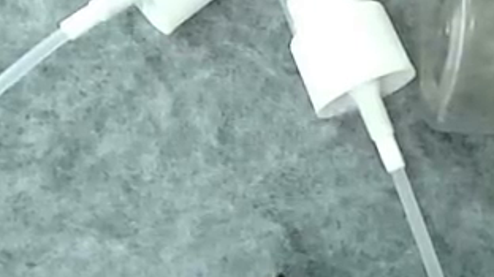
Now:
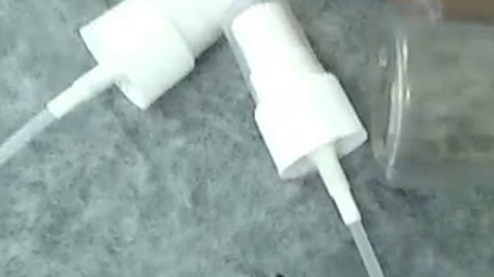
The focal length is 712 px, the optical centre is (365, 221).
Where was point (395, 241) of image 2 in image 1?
[439, 192]
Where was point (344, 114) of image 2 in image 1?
[391, 49]
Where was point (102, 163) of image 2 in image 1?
[119, 94]
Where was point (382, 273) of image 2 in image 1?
[425, 226]
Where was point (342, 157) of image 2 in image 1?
[386, 96]
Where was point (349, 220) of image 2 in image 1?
[391, 167]
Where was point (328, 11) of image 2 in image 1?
out of view
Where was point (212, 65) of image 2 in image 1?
out of view
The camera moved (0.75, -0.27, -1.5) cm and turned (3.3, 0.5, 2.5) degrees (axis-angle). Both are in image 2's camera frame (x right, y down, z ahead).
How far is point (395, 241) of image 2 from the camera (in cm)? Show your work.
In image 1: (439, 192)
Lens distortion: small
Without the rotation = (439, 192) rotated by (-3.3, -0.5, -2.5) degrees = (432, 230)
Parallax in x = 432 - 395 = 37 px
Pixels from centre = 432 - 365 = 67 px
Depth = (focal length * move right - pixels from centre * move ahead) / parallax = (712 * 0.75 - 67 * (-1.5)) / 37 = (534 - (-100.5)) / 37 = 634.5 / 37 = 17.1 cm
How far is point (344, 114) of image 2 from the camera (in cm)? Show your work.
In image 1: (391, 49)
Lens distortion: small
Without the rotation = (391, 49) rotated by (-3.3, -0.5, -2.5) degrees = (378, 91)
Parallax in x = 378 - 344 = 34 px
Pixels from centre = 378 - 365 = 13 px
Depth = (focal length * move right - pixels from centre * move ahead) / parallax = (712 * 0.75 - 13 * (-1.5)) / 34 = (534 - (-19.5)) / 34 = 553.5 / 34 = 16.3 cm
